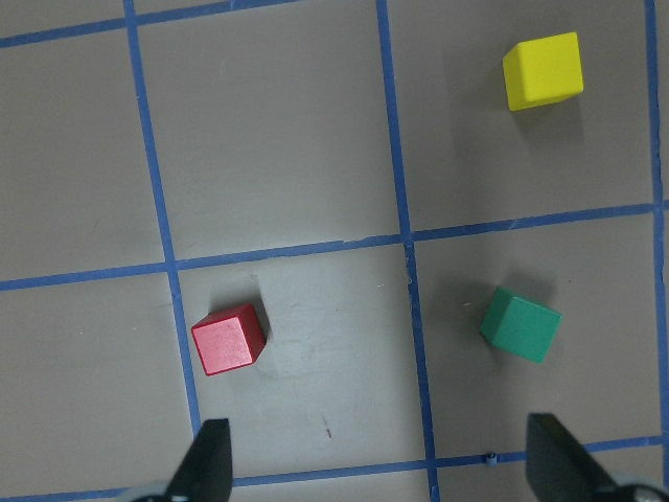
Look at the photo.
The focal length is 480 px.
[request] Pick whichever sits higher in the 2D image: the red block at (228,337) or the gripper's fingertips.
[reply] The red block at (228,337).
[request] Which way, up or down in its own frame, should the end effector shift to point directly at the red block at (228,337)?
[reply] Down.
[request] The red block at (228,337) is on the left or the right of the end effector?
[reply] Left.
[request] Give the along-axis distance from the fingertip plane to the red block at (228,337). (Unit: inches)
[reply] 11.0 in.
